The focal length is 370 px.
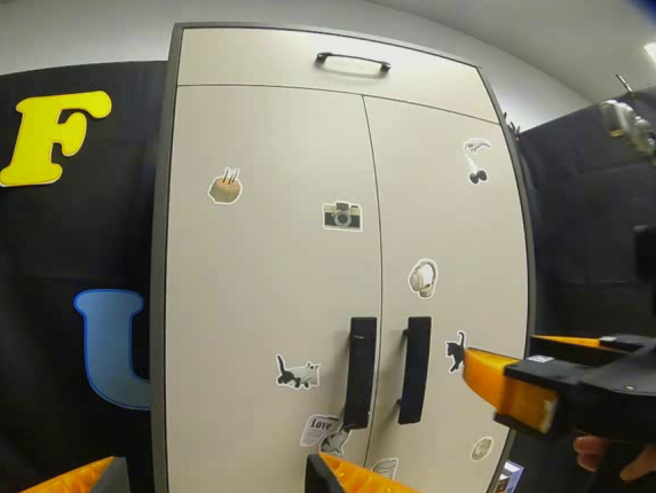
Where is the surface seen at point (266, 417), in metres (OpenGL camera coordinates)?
(-0.061, -0.224, -0.377)

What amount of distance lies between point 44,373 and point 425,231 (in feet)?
2.697

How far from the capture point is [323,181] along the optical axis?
44.5 cm

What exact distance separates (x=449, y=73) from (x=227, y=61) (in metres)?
0.372

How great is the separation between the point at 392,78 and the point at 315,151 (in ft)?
0.705

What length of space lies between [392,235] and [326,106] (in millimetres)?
213

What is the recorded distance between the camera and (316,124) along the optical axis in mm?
460

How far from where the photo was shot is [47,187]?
0.648 m

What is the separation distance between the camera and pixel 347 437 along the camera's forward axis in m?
0.399

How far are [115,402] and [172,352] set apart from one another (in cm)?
47.3

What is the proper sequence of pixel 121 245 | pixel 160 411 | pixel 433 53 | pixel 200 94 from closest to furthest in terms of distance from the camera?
pixel 160 411 < pixel 200 94 < pixel 433 53 < pixel 121 245

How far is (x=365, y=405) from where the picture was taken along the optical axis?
378 millimetres

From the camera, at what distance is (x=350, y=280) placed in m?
0.431

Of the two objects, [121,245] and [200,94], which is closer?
[200,94]

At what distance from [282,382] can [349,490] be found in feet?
0.988

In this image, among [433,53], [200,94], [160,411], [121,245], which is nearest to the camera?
[160,411]

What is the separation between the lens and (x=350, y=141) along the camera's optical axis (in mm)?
468

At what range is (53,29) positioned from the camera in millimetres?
726

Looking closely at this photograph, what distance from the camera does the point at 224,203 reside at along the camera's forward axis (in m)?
0.406

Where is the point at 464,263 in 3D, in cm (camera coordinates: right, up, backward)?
(18.8, -2.0, -47.8)

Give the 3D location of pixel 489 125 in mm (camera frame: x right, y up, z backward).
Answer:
(286, 231, -550)

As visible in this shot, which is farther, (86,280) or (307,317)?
(86,280)
